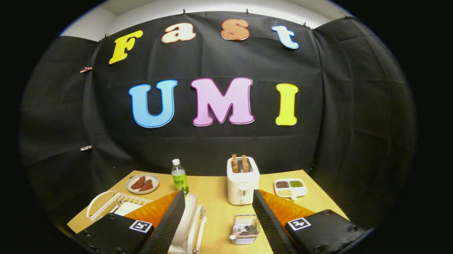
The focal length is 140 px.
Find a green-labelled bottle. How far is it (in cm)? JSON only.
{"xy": [179, 176], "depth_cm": 51.7}
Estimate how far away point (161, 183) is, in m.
0.657
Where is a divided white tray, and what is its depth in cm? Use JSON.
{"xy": [291, 187], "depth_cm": 54.7}
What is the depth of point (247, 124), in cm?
77.2
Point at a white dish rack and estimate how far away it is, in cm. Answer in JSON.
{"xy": [191, 236], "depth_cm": 27.9}
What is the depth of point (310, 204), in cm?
41.6
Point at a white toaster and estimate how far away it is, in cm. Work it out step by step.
Location: (242, 181)
Edges: (226, 180), (259, 180)
Size in the image = 259 - 226 = 33 px
Physical size: about 11.6 cm
Distance = focal length * physical size / size in the image = 140 * 11.6 / 33 = 49.2 cm
